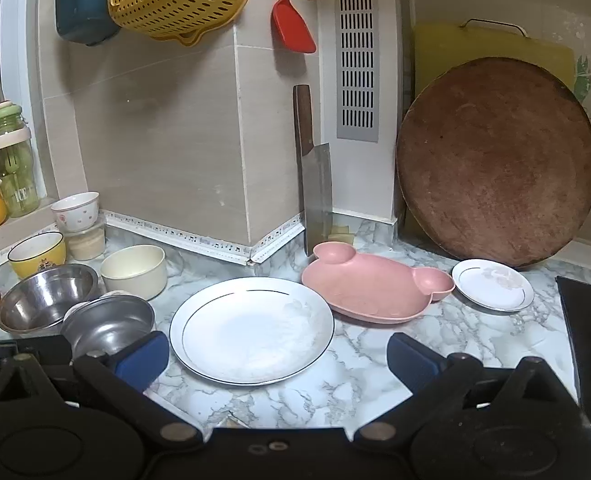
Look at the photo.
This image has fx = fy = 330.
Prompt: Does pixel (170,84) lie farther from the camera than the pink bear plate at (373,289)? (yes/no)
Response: no

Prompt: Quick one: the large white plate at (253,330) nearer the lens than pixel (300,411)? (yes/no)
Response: no

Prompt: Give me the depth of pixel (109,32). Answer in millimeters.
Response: 446

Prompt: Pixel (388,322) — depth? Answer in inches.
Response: 16.4

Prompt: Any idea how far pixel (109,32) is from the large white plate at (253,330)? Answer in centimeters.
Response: 55.7

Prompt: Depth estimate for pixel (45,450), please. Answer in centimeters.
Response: 3.8

